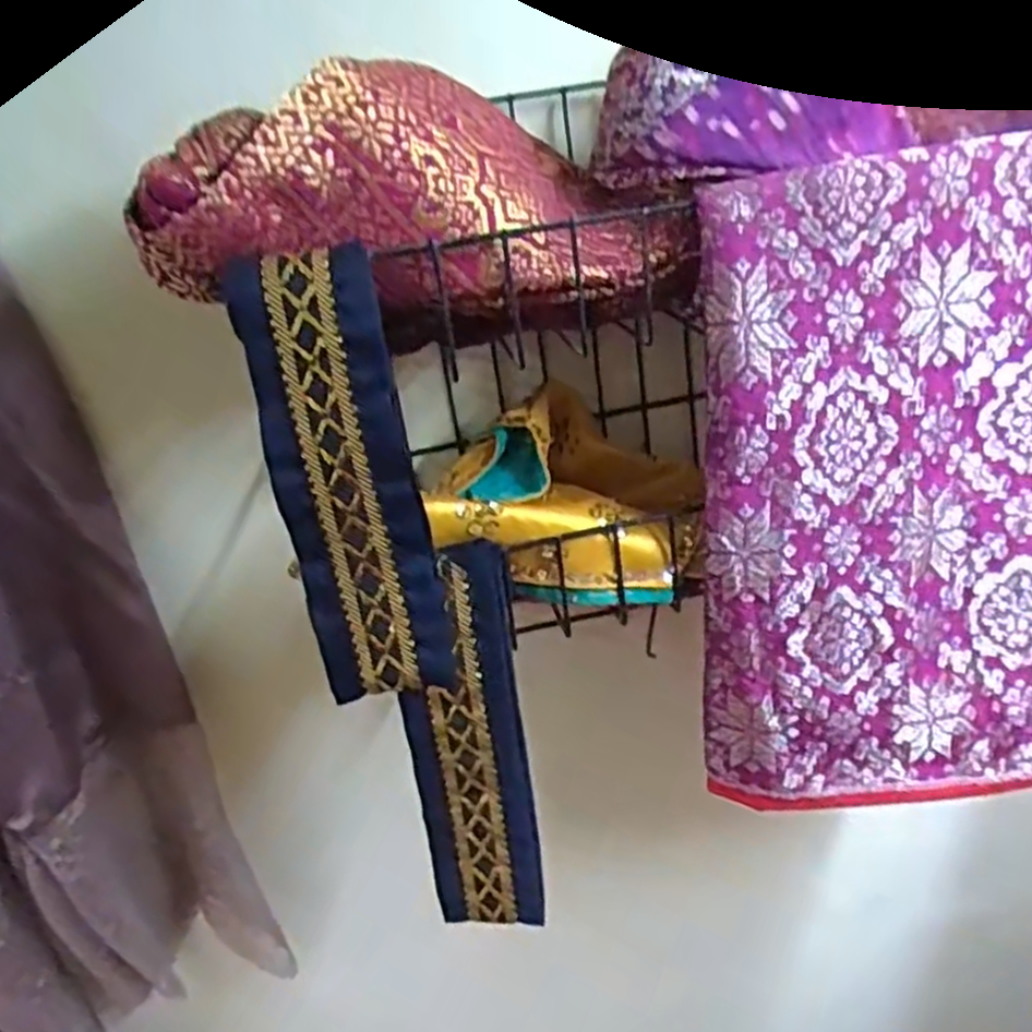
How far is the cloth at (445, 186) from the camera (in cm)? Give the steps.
Edge pixels: (157, 156), (693, 291)
True span ≈ 21.6 cm
Span in the image = √((693 - 157)² + (291 - 156)²) = 553 px
Focal length ≈ 840 px
Distance = focal length · true span / span in the image = 840 · 21.6 / 553 = 32.8 cm
